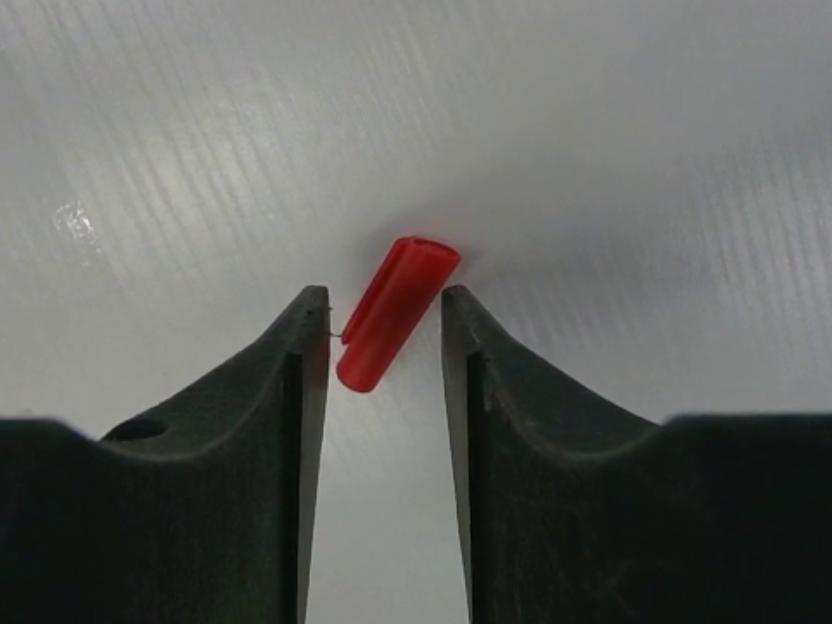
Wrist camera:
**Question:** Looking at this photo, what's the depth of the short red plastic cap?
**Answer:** I'd say 15.3 centimetres.

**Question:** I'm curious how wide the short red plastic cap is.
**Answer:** My estimate is 1.4 centimetres.

